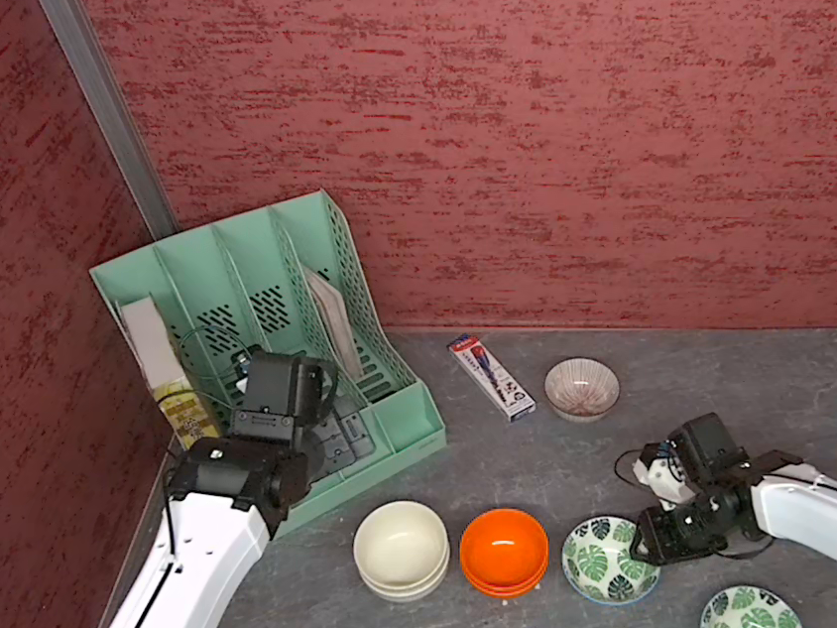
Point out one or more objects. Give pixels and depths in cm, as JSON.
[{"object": "orange bowl", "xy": [503, 554], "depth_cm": 92.8}, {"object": "cream bowl", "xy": [403, 547], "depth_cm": 92.7}]
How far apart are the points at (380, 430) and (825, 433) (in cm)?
67.5
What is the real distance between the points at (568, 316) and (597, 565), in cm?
47.2
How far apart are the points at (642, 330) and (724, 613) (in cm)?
53.6
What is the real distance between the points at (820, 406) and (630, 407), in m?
0.301
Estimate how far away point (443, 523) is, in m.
0.896
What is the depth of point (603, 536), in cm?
95.2
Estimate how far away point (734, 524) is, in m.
0.723
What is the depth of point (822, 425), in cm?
111.6
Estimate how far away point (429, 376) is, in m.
1.166
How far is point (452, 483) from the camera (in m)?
1.042
